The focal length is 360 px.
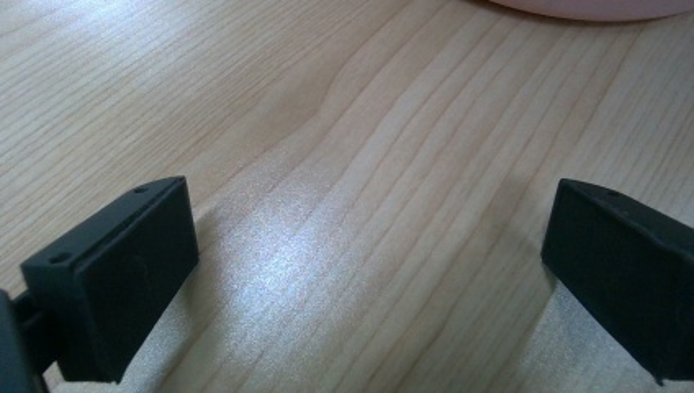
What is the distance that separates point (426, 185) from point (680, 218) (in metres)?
0.07

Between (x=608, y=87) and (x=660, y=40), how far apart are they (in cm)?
3.4

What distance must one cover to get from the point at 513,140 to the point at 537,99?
0.02m

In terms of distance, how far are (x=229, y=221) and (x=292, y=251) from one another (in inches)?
0.80

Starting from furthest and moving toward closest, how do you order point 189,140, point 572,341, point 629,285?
point 189,140
point 572,341
point 629,285

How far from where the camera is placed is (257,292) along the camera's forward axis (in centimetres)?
9.5

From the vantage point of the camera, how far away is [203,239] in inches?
3.94

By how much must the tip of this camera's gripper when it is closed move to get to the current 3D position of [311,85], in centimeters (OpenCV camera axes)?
(-2.2, -4.0, 1.0)

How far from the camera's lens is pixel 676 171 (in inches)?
4.33

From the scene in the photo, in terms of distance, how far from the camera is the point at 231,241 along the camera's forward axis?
10.0 centimetres

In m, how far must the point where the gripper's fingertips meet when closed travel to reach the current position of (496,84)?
0.06

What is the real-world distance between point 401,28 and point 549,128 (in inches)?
2.50

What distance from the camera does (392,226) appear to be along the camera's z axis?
4.03 inches

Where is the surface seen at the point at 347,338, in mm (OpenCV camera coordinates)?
(0, 36, 91)

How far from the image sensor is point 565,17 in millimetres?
133

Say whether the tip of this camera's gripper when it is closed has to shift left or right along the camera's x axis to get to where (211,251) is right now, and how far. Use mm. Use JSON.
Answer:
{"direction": "left", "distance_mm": 47}

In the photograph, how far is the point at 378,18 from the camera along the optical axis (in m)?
0.13

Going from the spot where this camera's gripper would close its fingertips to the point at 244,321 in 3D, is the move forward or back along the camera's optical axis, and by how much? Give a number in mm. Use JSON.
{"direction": "back", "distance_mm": 20}

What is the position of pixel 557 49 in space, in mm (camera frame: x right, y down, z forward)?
(77, -54, 129)

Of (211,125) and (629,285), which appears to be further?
(211,125)

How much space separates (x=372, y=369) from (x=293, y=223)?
44mm

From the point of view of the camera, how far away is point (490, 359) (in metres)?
0.09

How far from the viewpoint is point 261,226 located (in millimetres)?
102

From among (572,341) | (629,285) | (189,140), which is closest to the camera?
(629,285)

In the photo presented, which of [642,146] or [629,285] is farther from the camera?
[642,146]

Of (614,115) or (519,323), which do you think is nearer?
(519,323)

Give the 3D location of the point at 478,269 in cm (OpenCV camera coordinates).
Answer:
(3.6, 2.0, 9.8)
